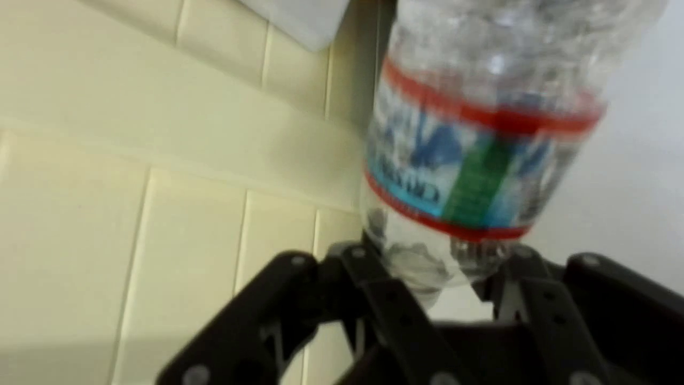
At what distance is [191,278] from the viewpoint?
0.302 metres

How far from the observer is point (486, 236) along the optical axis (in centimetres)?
12.0

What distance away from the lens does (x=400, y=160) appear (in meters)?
0.117

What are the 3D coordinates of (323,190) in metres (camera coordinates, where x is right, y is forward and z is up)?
(-0.023, 0.399, 0.004)

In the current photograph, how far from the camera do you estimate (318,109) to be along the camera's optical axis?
1.382 ft

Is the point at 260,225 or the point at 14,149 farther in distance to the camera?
the point at 260,225

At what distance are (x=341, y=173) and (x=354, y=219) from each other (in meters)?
0.056

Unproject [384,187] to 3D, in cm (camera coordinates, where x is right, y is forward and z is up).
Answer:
(1.3, 12.6, 0.2)

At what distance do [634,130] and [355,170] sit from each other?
28.7cm

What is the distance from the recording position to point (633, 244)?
381 millimetres

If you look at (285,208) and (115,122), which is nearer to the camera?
(115,122)

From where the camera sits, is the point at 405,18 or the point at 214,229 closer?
the point at 405,18

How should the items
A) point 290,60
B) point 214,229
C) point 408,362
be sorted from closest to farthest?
point 408,362, point 214,229, point 290,60

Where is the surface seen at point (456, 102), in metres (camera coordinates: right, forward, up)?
(0.029, 0.101, 0.024)

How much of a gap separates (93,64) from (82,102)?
0.087 ft

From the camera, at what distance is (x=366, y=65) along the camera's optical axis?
0.497 m

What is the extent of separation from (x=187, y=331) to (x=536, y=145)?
283 mm

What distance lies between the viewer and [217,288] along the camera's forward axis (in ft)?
1.041

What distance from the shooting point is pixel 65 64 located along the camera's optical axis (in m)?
0.240

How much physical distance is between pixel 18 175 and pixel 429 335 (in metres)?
0.259

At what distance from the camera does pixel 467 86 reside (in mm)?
100

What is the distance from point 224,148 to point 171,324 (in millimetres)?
138

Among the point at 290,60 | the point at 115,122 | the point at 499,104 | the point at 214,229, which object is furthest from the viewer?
the point at 290,60
